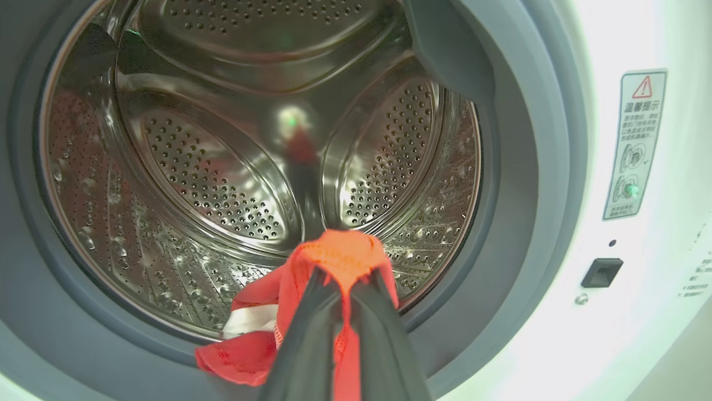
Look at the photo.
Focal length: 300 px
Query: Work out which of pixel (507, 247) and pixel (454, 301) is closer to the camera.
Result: pixel (507, 247)
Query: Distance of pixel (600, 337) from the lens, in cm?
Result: 21.1
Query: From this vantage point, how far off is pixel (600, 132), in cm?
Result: 15.8
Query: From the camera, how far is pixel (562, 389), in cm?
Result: 23.6
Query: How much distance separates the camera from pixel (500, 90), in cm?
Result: 14.4
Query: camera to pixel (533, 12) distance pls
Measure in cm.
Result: 12.6
